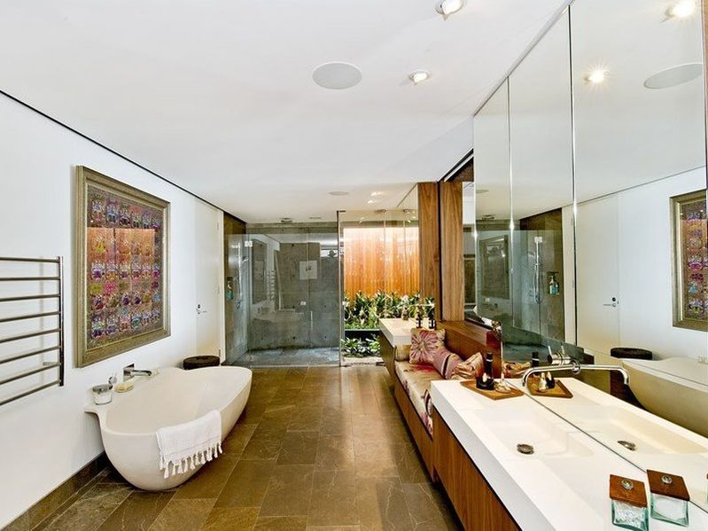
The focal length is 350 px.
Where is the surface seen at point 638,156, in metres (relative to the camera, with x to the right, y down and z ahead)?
(0.89, -0.34, 1.06)

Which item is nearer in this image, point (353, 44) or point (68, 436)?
point (353, 44)

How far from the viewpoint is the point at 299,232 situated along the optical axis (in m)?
6.89

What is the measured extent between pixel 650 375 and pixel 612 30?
3.82 ft

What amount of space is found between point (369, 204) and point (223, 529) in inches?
172

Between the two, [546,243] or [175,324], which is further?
[175,324]

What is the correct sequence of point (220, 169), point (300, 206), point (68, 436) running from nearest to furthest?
point (68, 436)
point (220, 169)
point (300, 206)

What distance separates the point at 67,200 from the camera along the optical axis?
252 cm

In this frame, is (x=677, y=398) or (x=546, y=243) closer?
(x=677, y=398)

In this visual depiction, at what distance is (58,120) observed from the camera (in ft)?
7.70

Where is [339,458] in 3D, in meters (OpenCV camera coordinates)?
(-0.12, 1.60, 2.87)

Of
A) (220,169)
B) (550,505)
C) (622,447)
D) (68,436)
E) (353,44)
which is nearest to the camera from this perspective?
(550,505)

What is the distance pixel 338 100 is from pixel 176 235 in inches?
117

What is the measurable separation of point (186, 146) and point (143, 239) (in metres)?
1.14

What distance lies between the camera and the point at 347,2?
1.31 meters

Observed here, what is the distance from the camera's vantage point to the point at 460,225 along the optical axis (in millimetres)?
4037

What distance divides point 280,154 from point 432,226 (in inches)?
77.0

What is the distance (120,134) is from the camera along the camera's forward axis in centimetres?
260

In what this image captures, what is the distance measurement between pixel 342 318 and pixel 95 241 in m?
3.79

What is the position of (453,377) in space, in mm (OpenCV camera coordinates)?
(758, 850, 2611)

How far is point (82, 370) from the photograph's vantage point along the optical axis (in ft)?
8.60

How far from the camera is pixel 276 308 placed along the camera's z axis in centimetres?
680

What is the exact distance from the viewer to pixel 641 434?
44.6 inches
